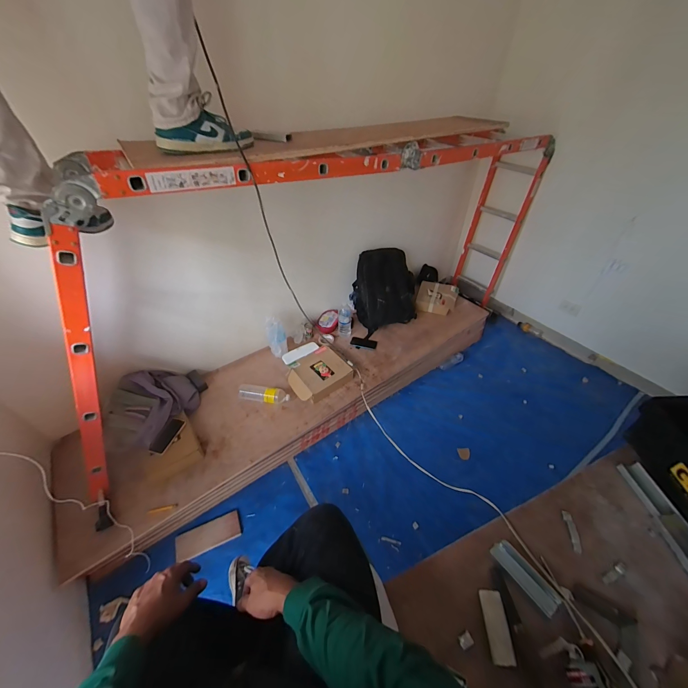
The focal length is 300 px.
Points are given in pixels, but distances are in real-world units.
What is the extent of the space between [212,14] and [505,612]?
5.677 ft

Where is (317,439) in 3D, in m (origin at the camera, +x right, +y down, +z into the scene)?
(-0.141, 0.502, 1.592)

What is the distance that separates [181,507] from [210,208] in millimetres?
1200

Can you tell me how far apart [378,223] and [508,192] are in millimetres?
818

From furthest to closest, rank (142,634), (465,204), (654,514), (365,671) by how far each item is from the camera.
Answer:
(465,204) → (654,514) → (142,634) → (365,671)

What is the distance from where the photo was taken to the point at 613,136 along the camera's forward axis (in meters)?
1.44

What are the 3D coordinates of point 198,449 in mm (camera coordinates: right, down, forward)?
(-619, 447, 1286)

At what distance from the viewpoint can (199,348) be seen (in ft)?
5.20

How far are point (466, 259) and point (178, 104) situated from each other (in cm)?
205.6

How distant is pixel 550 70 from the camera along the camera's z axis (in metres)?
1.43

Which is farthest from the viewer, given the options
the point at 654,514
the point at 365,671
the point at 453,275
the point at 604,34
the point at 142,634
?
the point at 453,275

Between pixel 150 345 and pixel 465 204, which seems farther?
pixel 465 204

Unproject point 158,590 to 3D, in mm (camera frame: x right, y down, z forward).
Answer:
(-338, 449, 551)

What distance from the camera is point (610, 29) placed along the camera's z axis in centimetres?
123.9

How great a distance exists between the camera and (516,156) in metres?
1.77

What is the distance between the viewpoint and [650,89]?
1252mm

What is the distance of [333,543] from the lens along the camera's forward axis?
60.2 centimetres

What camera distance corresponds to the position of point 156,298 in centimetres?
133.7

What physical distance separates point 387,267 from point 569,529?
1515 mm

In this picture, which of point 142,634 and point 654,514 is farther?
point 654,514

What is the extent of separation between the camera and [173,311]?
142.1 centimetres

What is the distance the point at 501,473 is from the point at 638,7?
1.99m

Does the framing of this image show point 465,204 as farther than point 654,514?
Yes
